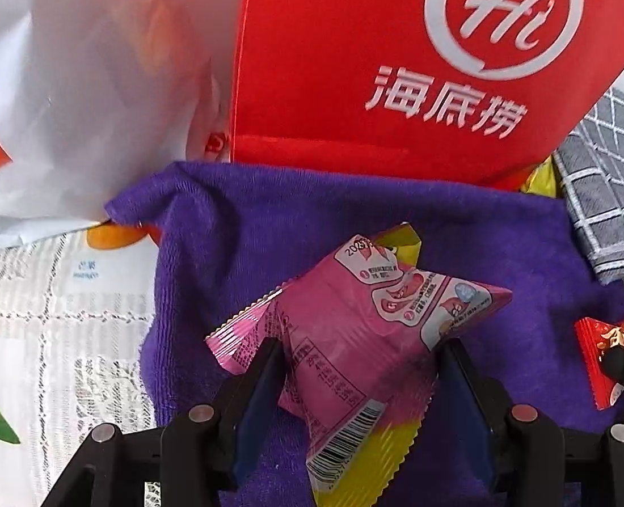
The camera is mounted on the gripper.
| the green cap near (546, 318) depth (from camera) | not in view |
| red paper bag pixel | (425, 33) |
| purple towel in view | yes |
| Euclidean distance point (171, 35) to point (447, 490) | 26.5 centimeters |
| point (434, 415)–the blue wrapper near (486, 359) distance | not visible |
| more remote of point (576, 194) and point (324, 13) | point (576, 194) |
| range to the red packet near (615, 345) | 12.7 centimeters |
